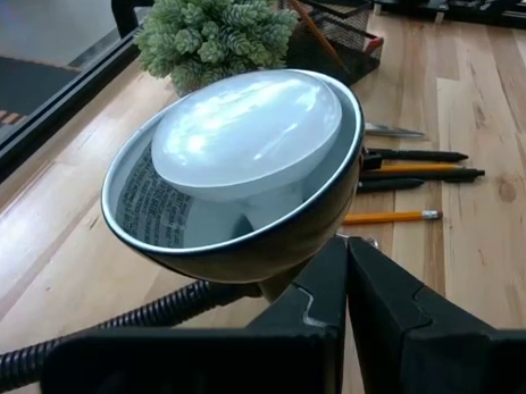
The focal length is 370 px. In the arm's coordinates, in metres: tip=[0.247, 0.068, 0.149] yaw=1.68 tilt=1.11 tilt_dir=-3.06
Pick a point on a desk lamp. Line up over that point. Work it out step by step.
Desk lamp: at (238, 172)
Spot straight below the gripper: below the image
Offset right in the image ~ -0.044 m
Offset up in the image ~ 0.050 m
Image right, in the arm's axes = (cos(yaw), sin(yaw)) = (cos(1.68), sin(1.68)) = (-0.109, 0.994)
Image up, in the arm's axes = (-sin(yaw), cos(yaw)) = (-0.994, -0.109)
Move = offset right * image right + offset up * image up = -0.044 * (-0.109, 0.994) + 0.050 * (-0.994, -0.109) = (-0.045, -0.049) m
New position = tip + move = (0.247, 0.068) + (-0.045, -0.049) = (0.202, 0.019) m
Length of the move = sqrt((-0.045)**2 + (-0.049)**2) = 0.067 m
Lined up to begin with (within 0.02 m)? 0.067 >= 0.02, so no
